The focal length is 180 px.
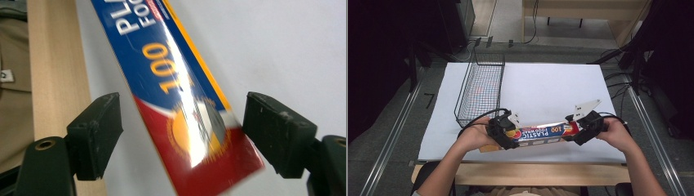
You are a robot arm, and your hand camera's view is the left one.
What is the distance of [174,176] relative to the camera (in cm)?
9.6

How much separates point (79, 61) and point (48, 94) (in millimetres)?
56

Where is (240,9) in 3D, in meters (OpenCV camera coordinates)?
(0.100, -0.131, 0.262)

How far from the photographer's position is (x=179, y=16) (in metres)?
0.253

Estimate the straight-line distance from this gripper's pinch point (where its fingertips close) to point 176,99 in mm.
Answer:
13

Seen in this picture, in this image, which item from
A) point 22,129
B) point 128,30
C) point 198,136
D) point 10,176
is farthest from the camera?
point 22,129

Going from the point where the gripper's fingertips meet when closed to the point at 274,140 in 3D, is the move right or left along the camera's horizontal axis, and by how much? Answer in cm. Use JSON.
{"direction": "right", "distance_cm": 3.6}

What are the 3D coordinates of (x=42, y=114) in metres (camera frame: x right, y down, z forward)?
(-0.158, 0.020, 0.212)

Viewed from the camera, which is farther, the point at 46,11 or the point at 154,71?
the point at 46,11

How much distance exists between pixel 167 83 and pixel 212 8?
0.676 feet

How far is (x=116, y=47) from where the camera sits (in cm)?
11.9

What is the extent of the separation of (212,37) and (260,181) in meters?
0.183

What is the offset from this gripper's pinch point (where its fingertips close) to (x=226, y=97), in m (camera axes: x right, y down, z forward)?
(0.056, -0.007, 0.100)

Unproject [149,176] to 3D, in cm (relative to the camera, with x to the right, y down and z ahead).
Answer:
(-2.3, 8.0, 17.9)

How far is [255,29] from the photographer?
24.9 centimetres

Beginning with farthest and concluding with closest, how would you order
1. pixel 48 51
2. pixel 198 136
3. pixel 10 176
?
pixel 48 51, pixel 10 176, pixel 198 136

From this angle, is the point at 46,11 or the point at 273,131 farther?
the point at 46,11

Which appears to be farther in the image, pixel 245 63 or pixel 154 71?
pixel 245 63

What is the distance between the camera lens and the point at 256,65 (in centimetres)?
22.9

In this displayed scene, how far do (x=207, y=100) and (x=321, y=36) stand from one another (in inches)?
10.06

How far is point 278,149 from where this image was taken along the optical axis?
76mm

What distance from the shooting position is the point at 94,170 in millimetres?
70

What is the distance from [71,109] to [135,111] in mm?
83

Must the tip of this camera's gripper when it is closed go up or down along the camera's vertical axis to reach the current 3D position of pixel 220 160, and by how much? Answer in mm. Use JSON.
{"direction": "down", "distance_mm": 27}

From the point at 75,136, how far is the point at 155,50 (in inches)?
2.90

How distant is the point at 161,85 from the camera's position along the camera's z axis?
0.107 m

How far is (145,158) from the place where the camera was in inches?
7.29
